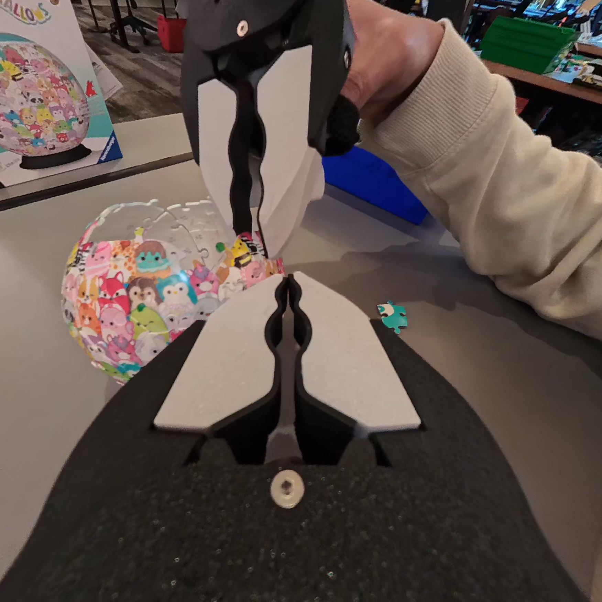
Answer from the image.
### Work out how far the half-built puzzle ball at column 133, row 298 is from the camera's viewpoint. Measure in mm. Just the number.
116

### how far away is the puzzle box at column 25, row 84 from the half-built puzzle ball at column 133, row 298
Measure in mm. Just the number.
374

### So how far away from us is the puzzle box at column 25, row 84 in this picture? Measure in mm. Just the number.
290

